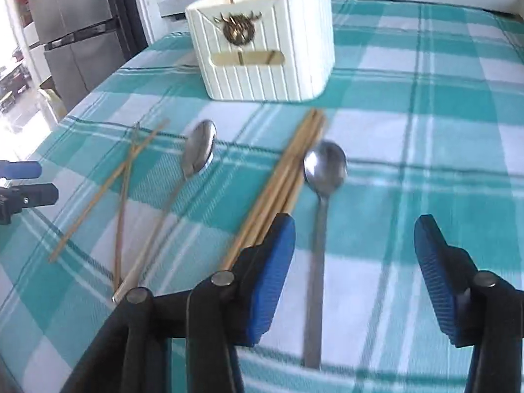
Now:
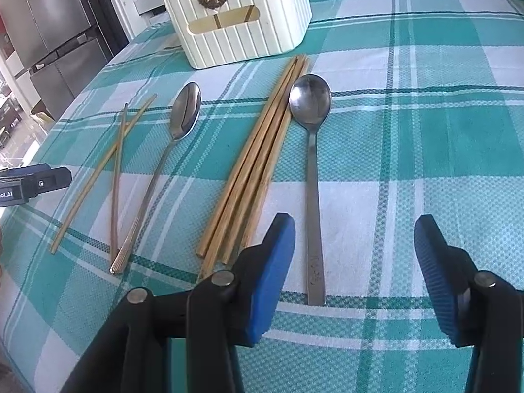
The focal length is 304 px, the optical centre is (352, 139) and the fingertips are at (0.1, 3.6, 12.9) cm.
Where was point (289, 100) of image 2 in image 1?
[305, 162]
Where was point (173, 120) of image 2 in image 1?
[185, 155]
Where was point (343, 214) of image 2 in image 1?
[345, 289]
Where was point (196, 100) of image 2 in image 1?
[211, 141]
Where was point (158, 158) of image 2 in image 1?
[168, 193]
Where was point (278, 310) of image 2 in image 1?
[276, 369]
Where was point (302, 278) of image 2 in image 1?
[301, 344]
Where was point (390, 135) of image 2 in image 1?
[399, 216]
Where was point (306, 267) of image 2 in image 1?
[306, 334]
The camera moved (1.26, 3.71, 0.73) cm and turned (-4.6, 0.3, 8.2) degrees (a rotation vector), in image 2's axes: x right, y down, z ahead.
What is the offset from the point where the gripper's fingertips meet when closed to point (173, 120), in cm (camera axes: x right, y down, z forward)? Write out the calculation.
Match in image 1: (185, 155)
Lens distortion: too large to triangulate
Estimated depth ≈ 25.6 cm
Right of the camera ≈ -17.4 cm
Down from the camera ≈ -1.9 cm
From the fingertips = (right, down, depth) − fingertips = (-17.4, -1.9, 25.6) − (0.1, 3.6, 12.9) = (-17.5, -5.5, 12.7) cm
Between the fingers? no
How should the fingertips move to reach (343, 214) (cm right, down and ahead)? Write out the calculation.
Match in image 1: (345, 289)
Lens distortion: too large to triangulate
Estimated depth ≈ 17.6 cm
Right of the camera = (x − centre x) × depth ÷ focal length = (343 − 352) × 17.6 ÷ 304 = -0.5 cm
Down from the camera = (y − centre y) × depth ÷ focal length = (214 − 139) × 17.6 ÷ 304 = 4.3 cm
From the fingertips = (right, down, depth) − fingertips = (-0.5, 4.3, 17.6) − (0.1, 3.6, 12.9) = (-0.6, 0.7, 4.7) cm
Between the fingers? no
